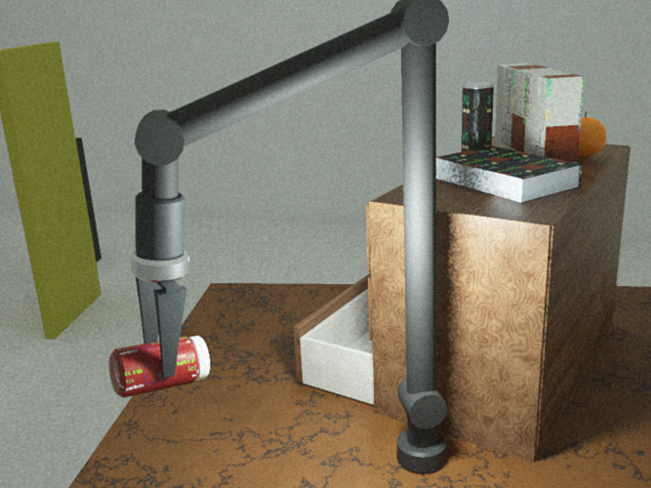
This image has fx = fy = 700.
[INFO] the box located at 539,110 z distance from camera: 43.9 in
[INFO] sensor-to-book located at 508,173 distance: 40.0 in
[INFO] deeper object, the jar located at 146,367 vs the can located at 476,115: the can
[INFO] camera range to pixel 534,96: 44.4 in
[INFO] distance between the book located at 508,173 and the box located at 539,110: 6.5 in
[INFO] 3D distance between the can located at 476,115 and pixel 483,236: 12.9 in
